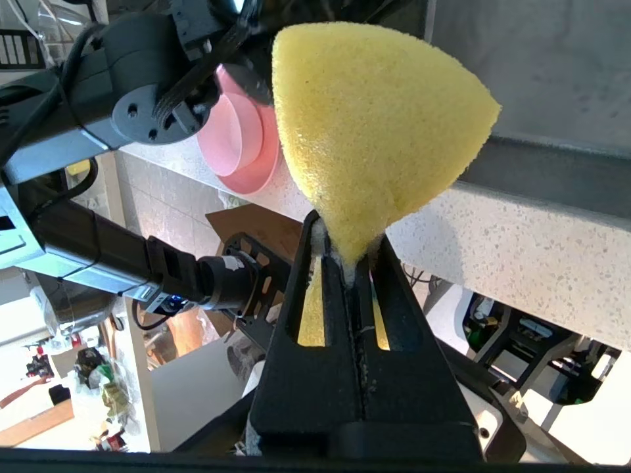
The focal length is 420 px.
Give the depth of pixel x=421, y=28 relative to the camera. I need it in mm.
About 607 millimeters
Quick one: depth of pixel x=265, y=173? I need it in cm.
About 57.4 centimeters
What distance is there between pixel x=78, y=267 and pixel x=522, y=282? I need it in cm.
About 44.8 centimeters
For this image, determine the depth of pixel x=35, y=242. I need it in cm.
About 38.2 centimeters
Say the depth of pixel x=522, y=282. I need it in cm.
About 39.9 centimeters
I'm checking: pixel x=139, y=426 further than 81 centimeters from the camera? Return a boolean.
True
